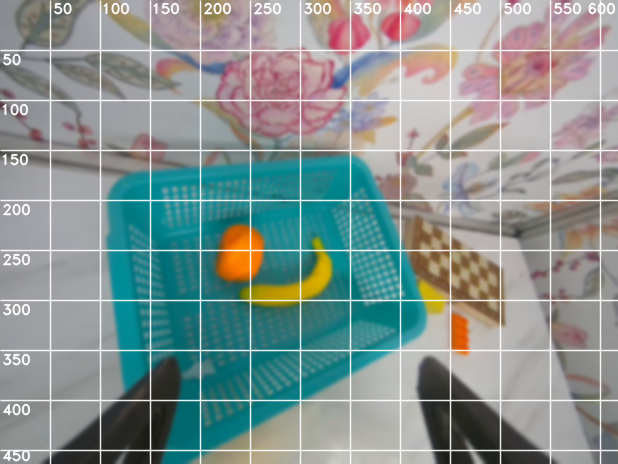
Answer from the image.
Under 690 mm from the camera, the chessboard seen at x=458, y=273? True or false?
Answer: True.
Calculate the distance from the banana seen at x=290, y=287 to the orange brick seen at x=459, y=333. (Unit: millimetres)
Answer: The banana seen at x=290, y=287 and the orange brick seen at x=459, y=333 are 353 mm apart.
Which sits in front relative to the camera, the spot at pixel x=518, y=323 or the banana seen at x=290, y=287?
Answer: Of the spot at pixel x=518, y=323 and the banana seen at x=290, y=287, the shallower in depth is the banana seen at x=290, y=287.
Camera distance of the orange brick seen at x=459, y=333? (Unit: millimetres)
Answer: In this image, the depth of the orange brick seen at x=459, y=333 is roughly 508 mm.
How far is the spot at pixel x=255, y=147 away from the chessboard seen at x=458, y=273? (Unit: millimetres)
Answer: Going straight from the spot at pixel x=255, y=147 to the chessboard seen at x=458, y=273 covers 450 mm.
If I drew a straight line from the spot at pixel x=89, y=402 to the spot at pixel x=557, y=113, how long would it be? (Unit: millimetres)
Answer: The spot at pixel x=89, y=402 and the spot at pixel x=557, y=113 are 701 mm apart.
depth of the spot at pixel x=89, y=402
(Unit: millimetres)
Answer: The spot at pixel x=89, y=402 has a depth from the camera of 279 mm.
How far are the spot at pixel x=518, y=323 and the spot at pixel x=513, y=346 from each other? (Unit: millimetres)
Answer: The straight-line distance between the spot at pixel x=518, y=323 and the spot at pixel x=513, y=346 is 59 mm.
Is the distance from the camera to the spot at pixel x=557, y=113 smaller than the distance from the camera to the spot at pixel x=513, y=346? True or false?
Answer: True.
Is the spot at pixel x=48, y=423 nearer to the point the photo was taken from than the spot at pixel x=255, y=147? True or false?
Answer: True.
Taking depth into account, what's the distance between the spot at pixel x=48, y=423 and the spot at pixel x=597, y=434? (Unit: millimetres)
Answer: Straight-line distance, the spot at pixel x=48, y=423 to the spot at pixel x=597, y=434: 992 mm.
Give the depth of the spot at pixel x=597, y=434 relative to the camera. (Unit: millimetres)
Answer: The range from the camera to the spot at pixel x=597, y=434 is 607 mm.
